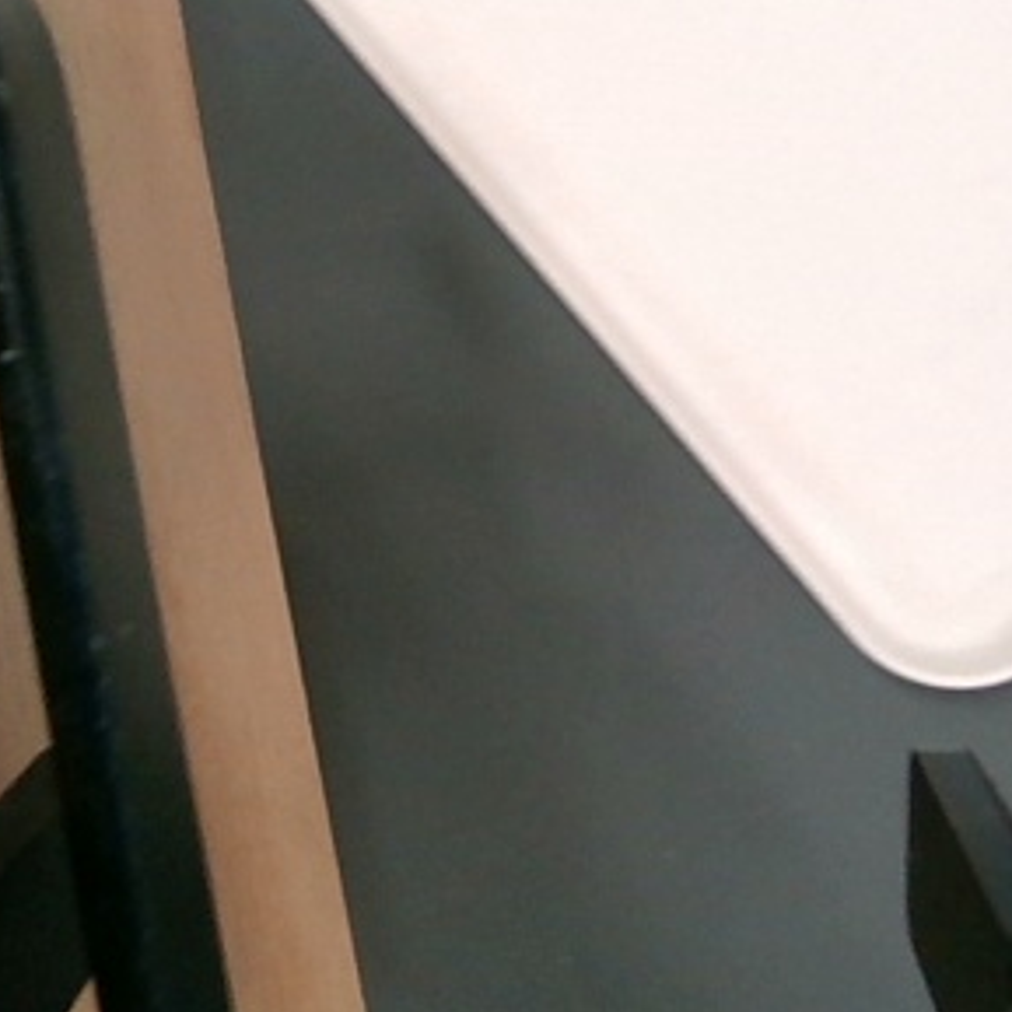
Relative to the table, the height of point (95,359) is 269 mm.
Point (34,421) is 277 mm above the table.
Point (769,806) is 0 mm above the table.
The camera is 383 mm above the table.
